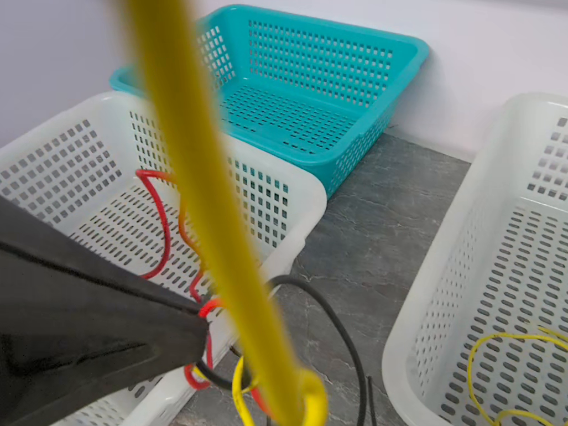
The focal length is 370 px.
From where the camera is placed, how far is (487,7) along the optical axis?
417 millimetres

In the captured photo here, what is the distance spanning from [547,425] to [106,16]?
835 millimetres

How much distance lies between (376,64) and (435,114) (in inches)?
4.09

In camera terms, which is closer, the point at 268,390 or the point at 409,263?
the point at 268,390

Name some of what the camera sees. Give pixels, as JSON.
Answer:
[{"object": "white basket", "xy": [467, 243]}]

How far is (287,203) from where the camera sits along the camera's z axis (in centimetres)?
35.7

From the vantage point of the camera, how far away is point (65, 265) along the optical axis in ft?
0.34

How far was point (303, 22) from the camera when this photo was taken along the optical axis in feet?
1.82

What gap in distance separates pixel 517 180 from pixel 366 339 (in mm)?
240

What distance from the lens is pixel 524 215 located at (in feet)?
1.33

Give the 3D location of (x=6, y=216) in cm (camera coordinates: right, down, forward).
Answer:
(-7.8, 0.1, 10.5)

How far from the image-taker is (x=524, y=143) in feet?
1.29

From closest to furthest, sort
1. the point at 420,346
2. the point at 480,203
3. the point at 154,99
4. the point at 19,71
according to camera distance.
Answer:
1. the point at 154,99
2. the point at 420,346
3. the point at 480,203
4. the point at 19,71

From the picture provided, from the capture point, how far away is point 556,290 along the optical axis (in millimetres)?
343

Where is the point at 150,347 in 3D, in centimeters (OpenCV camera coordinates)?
(-4.3, 4.1, 11.8)

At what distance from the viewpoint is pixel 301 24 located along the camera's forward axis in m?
0.56

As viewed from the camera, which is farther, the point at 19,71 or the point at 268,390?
the point at 19,71
